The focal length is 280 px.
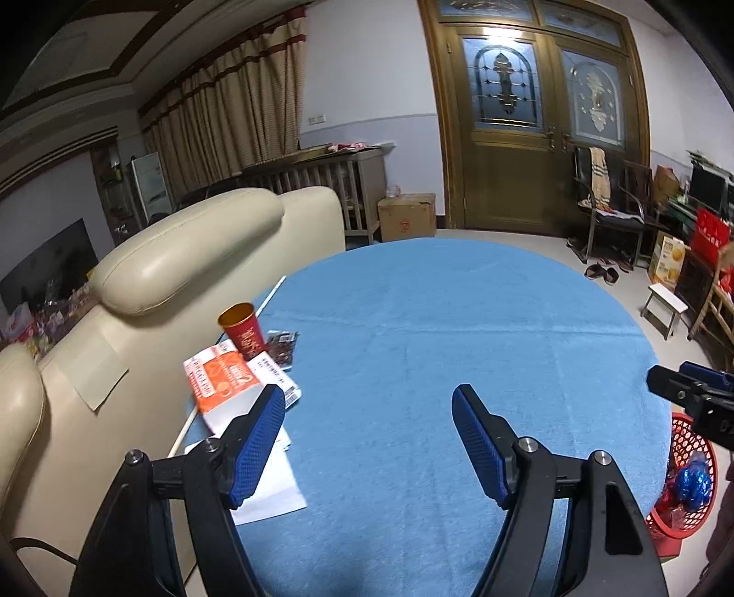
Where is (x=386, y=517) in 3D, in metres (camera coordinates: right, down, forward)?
(0.020, 0.191, 0.218)

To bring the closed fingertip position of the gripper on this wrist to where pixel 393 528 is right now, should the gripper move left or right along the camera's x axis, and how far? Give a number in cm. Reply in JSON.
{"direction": "right", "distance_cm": 2.7}

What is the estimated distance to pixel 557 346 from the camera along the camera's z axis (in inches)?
14.08

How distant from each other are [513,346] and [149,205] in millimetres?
4027

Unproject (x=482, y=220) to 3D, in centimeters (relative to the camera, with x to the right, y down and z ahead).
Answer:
(110.5, -89.8, 239.2)

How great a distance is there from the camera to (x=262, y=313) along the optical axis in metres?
0.552

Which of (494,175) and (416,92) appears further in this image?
(494,175)

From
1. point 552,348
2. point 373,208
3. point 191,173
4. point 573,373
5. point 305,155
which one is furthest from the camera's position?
point 191,173

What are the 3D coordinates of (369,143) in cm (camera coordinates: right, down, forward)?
(3.8, -157.3, 222.3)

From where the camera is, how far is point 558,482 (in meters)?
0.058

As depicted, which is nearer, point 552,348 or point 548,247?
point 552,348

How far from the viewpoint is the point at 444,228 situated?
2.516 metres

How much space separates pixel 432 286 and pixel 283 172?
1.934 metres

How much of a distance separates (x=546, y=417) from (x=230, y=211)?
634 millimetres

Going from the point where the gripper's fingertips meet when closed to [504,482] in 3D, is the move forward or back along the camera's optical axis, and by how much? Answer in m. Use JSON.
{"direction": "back", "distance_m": 0.069}

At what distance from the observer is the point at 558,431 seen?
0.251 m

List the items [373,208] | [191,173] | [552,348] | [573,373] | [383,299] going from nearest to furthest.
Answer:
[573,373] → [552,348] → [383,299] → [373,208] → [191,173]

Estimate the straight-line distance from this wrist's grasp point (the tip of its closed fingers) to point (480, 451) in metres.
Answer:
0.064

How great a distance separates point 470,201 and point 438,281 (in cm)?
218.3

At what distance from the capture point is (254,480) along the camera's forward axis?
0.075 metres

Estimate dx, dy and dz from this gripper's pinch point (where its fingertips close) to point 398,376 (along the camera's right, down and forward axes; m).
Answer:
(0.045, 0.046, 0.240)

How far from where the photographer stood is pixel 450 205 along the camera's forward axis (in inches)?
93.14

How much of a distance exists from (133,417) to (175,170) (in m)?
3.771

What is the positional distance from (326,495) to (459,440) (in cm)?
15.4

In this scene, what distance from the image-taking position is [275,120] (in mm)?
2243

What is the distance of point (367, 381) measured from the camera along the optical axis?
0.372 m

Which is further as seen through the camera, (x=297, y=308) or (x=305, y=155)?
(x=305, y=155)
